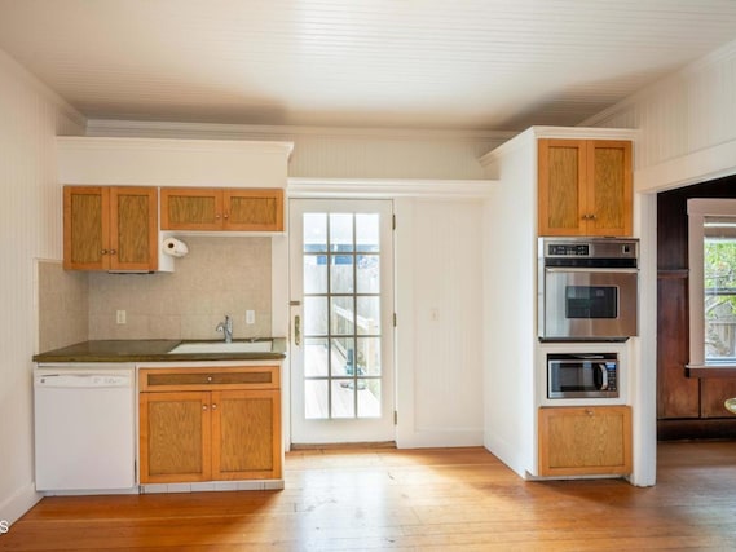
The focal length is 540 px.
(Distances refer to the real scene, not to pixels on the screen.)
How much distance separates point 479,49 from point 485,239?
1.79 meters

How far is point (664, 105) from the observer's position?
3.30m

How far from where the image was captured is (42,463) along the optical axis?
3.25 meters

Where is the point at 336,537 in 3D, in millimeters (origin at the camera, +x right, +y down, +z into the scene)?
(-160, 1347, 2805)

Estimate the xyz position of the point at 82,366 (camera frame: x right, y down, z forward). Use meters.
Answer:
(-1.72, 0.54, 3.27)

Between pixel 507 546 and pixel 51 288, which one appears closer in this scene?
pixel 507 546

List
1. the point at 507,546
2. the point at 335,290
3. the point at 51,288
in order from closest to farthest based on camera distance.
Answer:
the point at 507,546
the point at 51,288
the point at 335,290

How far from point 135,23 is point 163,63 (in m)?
0.47

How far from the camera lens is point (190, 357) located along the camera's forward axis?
3.35 m

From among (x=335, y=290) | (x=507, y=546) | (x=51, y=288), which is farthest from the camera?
(x=335, y=290)

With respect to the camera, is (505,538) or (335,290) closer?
(505,538)

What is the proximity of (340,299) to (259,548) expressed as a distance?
2.03 metres

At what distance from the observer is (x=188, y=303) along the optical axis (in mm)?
4069

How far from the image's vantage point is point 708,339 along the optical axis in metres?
4.63

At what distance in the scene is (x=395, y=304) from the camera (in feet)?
14.3

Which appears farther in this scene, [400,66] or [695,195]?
[695,195]

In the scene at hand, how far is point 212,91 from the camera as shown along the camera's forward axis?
11.3 feet

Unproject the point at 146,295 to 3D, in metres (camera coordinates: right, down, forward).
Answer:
(-1.64, 0.14, 4.03)

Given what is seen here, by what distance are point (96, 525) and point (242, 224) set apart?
77.6 inches

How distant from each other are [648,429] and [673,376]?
125 centimetres

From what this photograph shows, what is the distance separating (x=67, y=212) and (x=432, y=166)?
106 inches

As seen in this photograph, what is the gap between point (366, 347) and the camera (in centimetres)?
436

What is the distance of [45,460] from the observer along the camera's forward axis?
325 cm
